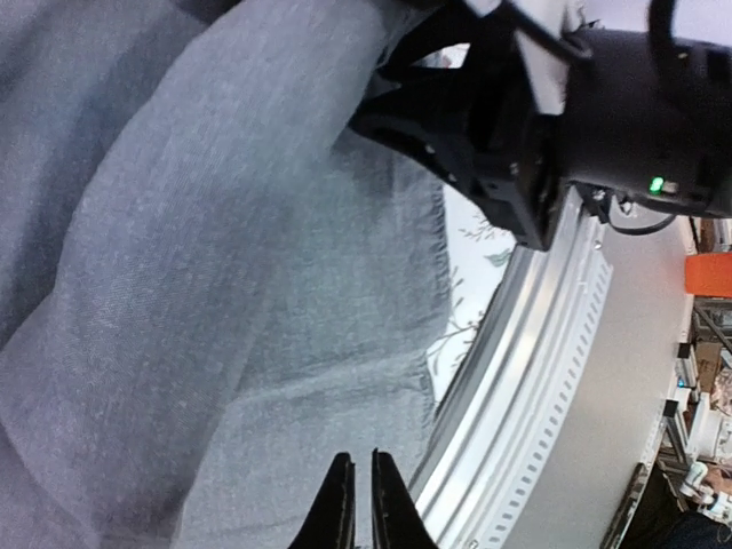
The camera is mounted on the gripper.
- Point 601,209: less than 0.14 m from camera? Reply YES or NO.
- NO
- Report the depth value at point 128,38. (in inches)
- ~5.0 in
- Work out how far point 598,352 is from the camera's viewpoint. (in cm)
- ~32.4 cm
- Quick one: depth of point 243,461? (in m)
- ~0.151 m
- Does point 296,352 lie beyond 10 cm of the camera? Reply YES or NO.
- YES
